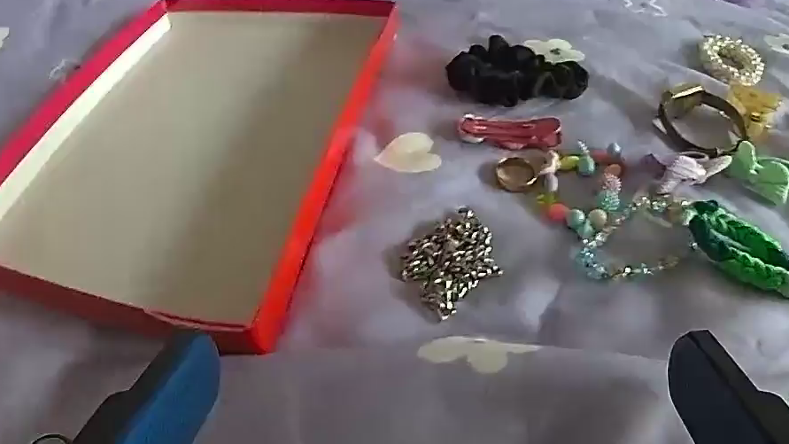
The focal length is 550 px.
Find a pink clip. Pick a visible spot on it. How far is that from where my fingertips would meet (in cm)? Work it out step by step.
Where the fingertips would meet: pixel (443, 323), depth ≈ 13.1 cm
Pink clip: pixel (536, 130), depth ≈ 30.3 cm
Forward = object depth − fingertip depth = 30.3 − 13.1 = 17.2 cm
Right of the fingertips ≈ 5.2 cm
Down from the fingertips ≈ -6.3 cm
Straight-line distance = √(forward² + right² + down²) = √(17.2² + 5.2² + (-6.3)²) = 19.0 cm
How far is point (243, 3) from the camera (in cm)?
40.8
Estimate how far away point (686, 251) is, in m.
0.242
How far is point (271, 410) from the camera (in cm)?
16.2
